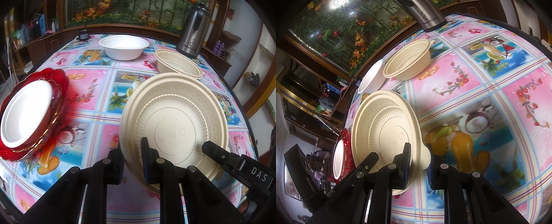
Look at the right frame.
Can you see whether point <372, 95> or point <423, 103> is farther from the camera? Point <423, 103>
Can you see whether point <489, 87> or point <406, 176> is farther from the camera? Point <489, 87>
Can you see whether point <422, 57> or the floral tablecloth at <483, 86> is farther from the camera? Point <422, 57>
